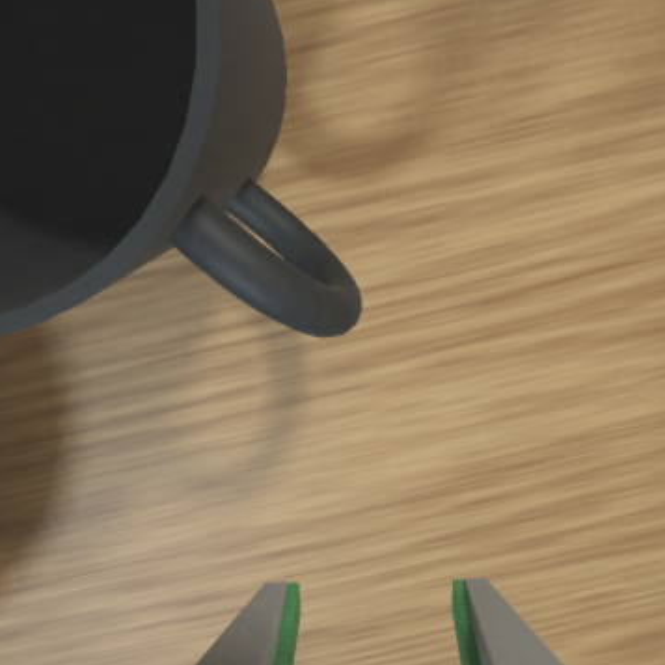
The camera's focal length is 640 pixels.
When the mug at <66, 86> and the spot at pixel <598, 375> are compared by distance to the fingertips, the closer is the spot at pixel <598, 375>.
